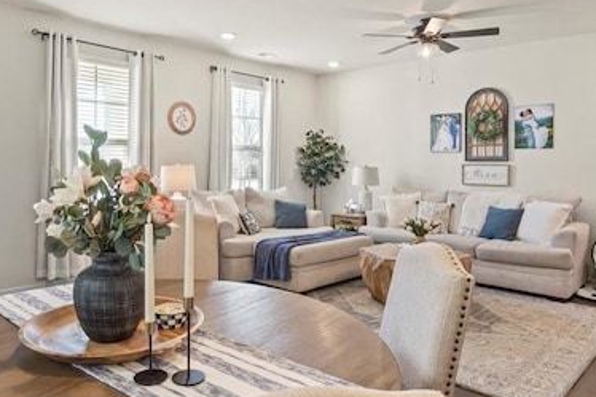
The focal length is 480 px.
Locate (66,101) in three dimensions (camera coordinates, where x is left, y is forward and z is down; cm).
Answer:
(222, 440, -93)

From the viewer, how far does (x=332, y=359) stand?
1.21 m

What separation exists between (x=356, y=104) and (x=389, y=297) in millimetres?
5787

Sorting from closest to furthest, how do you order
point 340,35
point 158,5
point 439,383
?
point 439,383 → point 158,5 → point 340,35

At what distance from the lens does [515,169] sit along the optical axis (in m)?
5.66

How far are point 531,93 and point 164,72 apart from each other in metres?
4.18

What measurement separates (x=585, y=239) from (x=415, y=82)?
110 inches

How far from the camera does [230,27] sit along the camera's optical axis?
189 inches

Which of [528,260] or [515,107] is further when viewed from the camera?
[515,107]

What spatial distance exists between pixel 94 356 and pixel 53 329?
0.28 m

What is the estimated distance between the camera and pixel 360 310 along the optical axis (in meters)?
4.12

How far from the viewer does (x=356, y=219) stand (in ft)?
20.8

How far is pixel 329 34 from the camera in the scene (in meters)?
5.07

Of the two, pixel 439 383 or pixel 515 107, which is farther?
pixel 515 107

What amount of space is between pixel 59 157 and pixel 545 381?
4187 mm

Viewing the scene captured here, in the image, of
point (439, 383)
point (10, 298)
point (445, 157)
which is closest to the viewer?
point (439, 383)

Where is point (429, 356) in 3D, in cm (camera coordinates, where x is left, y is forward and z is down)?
(-33, 127, 40)

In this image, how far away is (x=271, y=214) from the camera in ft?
18.6

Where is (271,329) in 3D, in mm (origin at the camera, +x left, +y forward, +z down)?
(81, 1442, 384)

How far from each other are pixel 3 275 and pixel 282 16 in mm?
3475

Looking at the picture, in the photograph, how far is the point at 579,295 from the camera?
4.69 metres

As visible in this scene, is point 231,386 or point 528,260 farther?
point 528,260

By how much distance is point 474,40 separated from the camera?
17.8ft
